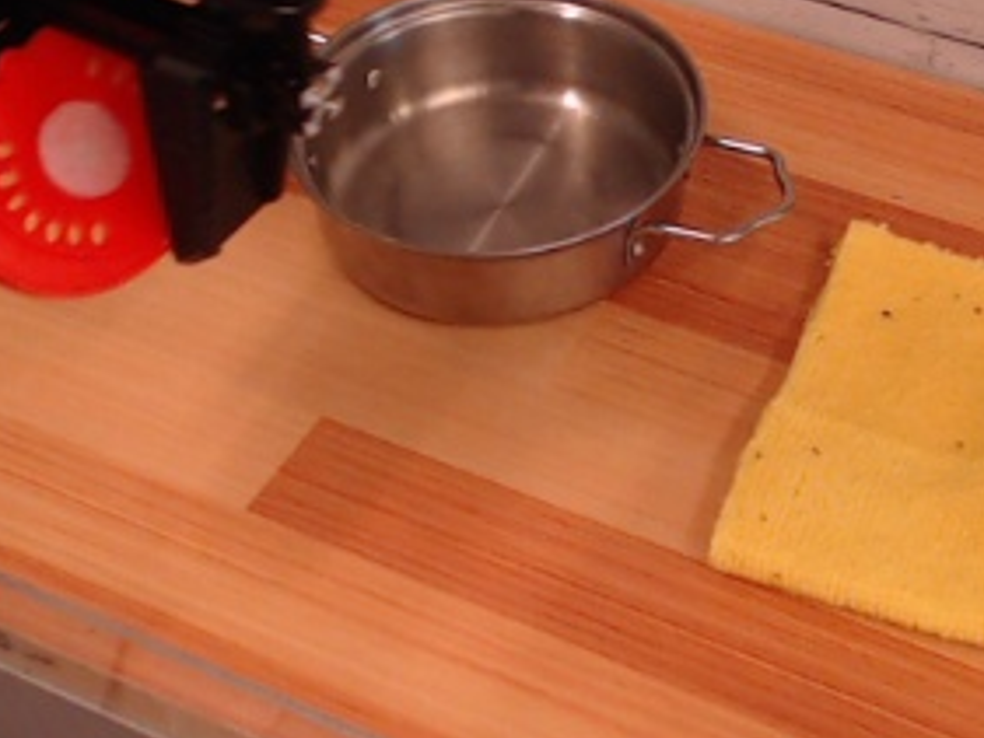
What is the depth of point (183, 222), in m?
0.399
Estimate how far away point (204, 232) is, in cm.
39.8
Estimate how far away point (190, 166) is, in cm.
38.5
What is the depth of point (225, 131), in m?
0.380
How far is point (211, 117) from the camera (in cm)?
37.5
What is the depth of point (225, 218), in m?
0.398
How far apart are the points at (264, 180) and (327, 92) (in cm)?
4.1
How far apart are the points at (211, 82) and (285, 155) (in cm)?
4.0
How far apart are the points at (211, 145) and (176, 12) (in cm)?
2.7
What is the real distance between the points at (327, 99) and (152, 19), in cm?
3.5
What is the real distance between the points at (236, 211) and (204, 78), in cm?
4.7
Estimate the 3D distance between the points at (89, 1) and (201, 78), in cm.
3.4
